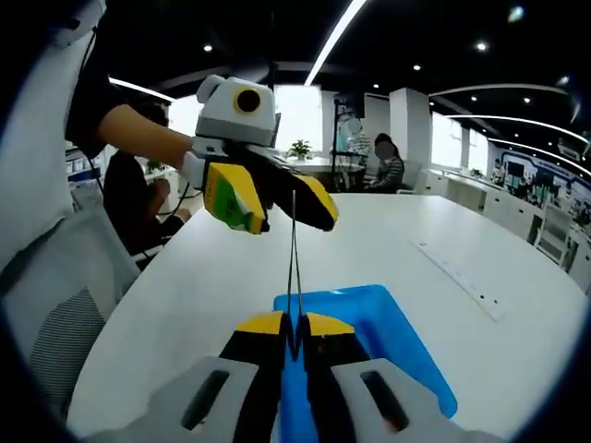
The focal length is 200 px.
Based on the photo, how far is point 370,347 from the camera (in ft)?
0.56

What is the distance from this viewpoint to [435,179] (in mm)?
2504

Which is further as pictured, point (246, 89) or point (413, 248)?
point (413, 248)

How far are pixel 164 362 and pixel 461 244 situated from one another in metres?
0.62

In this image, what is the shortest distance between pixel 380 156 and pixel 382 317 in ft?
7.04

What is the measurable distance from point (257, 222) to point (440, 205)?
0.91m

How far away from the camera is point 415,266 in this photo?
1.011 ft

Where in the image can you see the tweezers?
(295, 267)

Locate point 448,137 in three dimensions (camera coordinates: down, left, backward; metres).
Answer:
(-2.382, -4.145, -3.707)

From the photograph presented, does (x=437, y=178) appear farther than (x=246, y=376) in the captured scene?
Yes

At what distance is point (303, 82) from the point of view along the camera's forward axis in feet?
11.74

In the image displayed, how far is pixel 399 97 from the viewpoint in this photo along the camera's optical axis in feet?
10.38

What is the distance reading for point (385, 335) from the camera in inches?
6.61

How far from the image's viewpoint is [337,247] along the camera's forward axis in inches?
15.16

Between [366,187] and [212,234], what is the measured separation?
1.98 m

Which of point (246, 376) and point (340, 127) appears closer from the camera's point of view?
point (246, 376)

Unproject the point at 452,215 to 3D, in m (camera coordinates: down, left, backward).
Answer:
(-0.038, -0.606, -0.581)

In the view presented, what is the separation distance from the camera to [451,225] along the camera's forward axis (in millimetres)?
486
